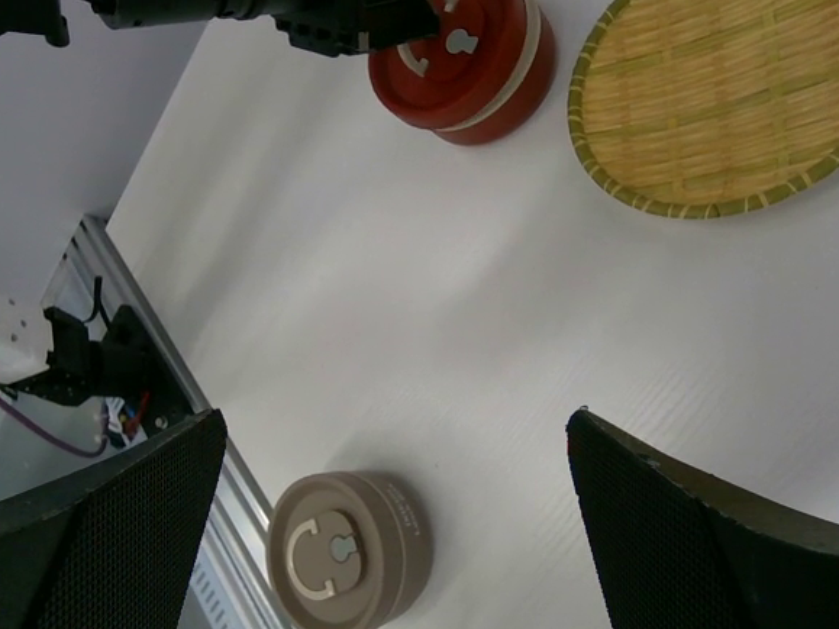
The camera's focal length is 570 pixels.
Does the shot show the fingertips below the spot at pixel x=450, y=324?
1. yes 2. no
1
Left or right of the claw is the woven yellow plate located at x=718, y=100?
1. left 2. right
2
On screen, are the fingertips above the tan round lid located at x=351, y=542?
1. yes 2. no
1
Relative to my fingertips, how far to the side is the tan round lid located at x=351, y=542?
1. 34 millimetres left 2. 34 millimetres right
1
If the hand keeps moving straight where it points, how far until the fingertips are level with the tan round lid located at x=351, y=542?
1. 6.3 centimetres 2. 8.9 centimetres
1
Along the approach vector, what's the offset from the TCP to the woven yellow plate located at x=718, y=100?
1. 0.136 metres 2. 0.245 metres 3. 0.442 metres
2
